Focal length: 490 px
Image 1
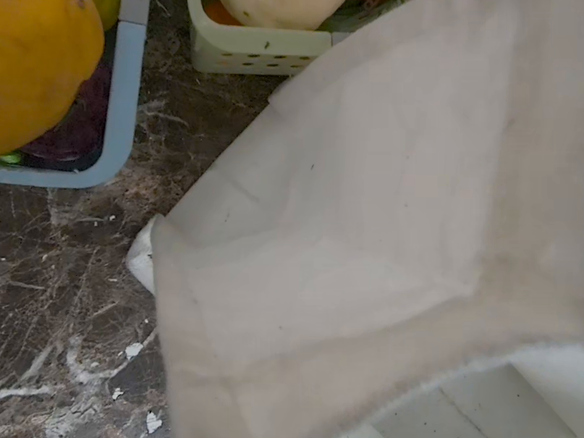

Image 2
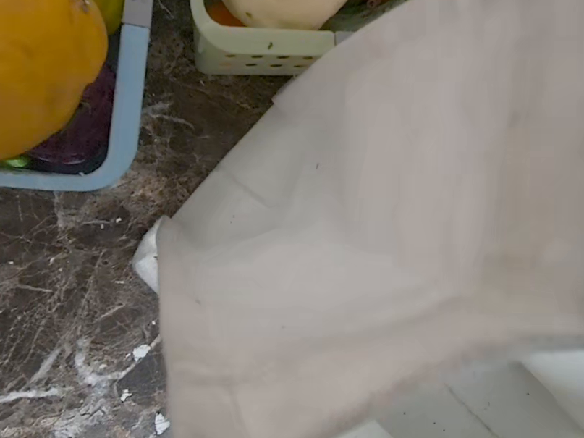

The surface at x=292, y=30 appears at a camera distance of 21.5 cm.
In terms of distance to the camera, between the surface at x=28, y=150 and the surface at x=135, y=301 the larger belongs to the surface at x=135, y=301.
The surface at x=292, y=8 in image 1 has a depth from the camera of 22.0 cm.
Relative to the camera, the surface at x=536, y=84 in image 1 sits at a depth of 9.1 cm.
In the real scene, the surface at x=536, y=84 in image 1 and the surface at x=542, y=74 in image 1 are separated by 0.2 cm, point to point.
